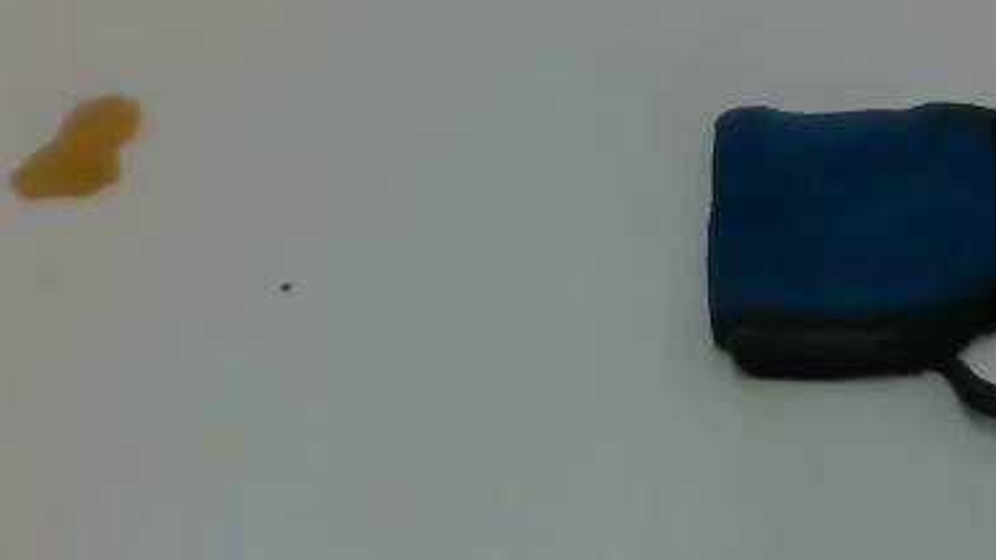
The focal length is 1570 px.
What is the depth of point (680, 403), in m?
0.559
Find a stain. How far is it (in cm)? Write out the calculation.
Location: (76, 164)
Endpoints: (44, 198), (133, 103)
Apparent span = √((133 - 44)² + (198 - 103)²) = 130 px
Physical span ≈ 5.5 cm
Depth = focal length × physical span / apparent span = 1570 × 5.5 / 130 = 66.4 cm
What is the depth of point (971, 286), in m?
0.558
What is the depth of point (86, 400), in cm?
57.3
